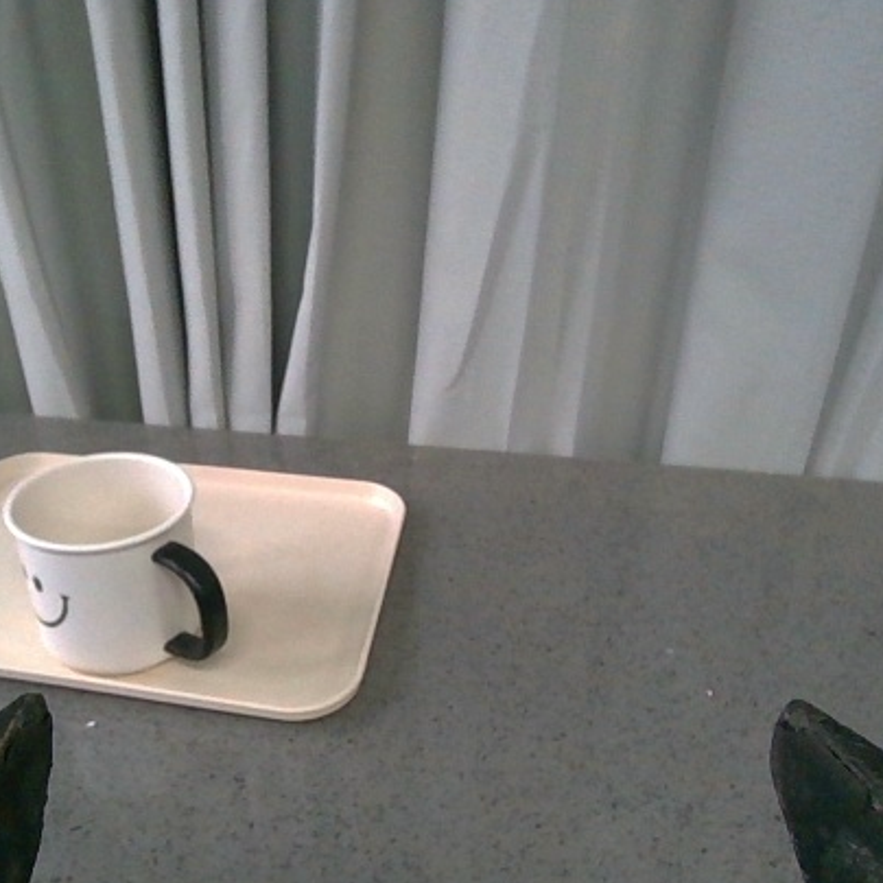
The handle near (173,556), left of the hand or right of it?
left
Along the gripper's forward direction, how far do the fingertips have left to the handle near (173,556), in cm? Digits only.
27.8
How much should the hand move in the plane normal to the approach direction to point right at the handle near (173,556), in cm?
8.9 to the left; 15.1 down
